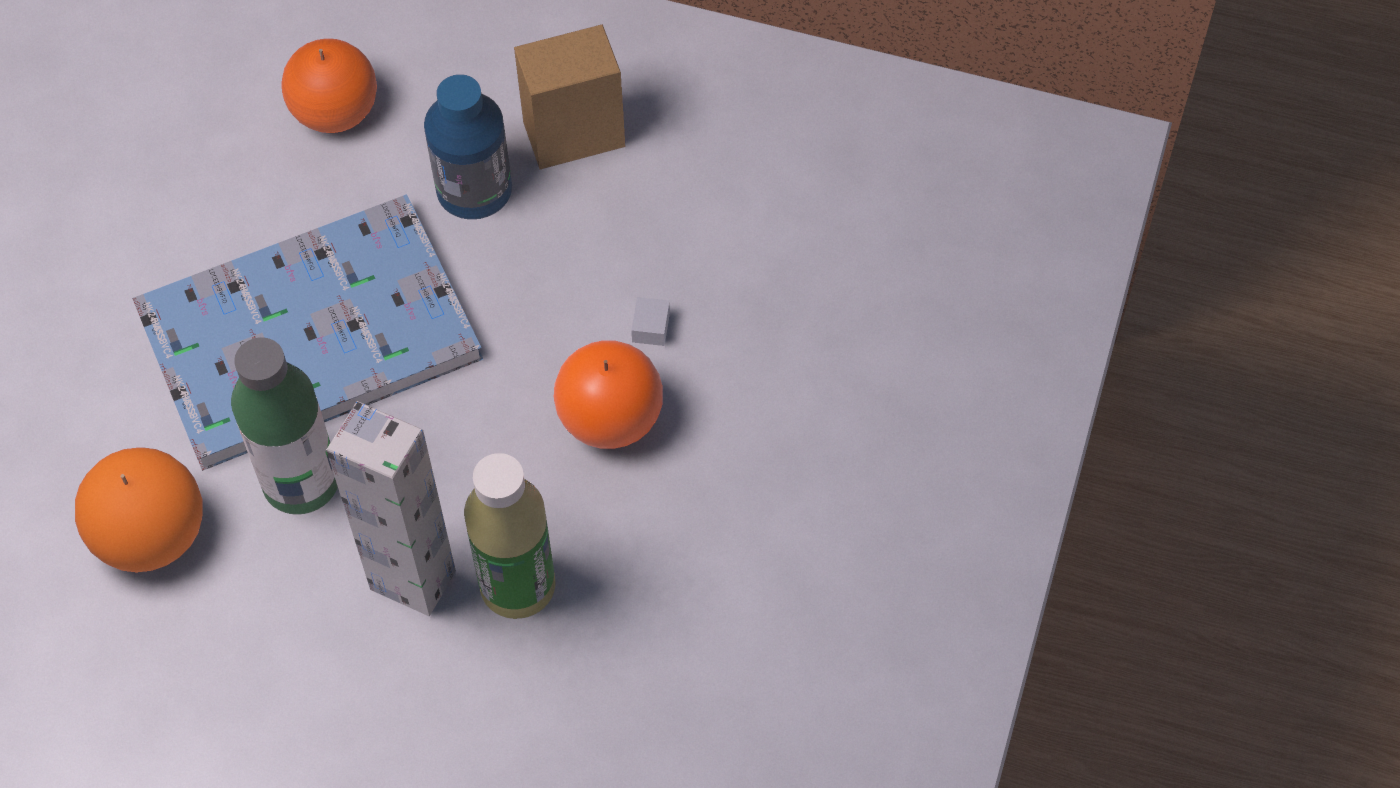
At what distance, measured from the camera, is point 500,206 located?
1.65 metres

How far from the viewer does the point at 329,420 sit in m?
1.57

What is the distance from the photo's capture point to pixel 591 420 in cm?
151.1

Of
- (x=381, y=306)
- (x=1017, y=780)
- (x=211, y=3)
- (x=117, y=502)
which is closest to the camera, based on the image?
(x=117, y=502)

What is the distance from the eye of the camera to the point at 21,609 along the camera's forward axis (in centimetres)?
150.4

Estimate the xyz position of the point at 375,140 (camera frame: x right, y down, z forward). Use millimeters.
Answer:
(-235, -183, 1684)

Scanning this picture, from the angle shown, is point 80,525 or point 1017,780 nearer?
point 80,525

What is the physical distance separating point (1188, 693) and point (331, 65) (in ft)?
3.26

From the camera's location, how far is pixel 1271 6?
8.246ft

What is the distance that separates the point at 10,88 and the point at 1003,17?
2.615ft

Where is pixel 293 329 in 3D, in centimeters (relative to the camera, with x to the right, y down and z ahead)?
(-27.7, -4.4, 158.7)

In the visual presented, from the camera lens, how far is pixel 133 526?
1460 millimetres

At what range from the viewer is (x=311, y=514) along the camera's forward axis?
153.6 centimetres

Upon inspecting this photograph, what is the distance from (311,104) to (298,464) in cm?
29.8

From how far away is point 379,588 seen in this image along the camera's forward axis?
58.98 inches

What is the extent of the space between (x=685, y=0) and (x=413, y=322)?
57.7 centimetres

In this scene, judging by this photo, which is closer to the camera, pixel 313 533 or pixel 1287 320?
pixel 313 533
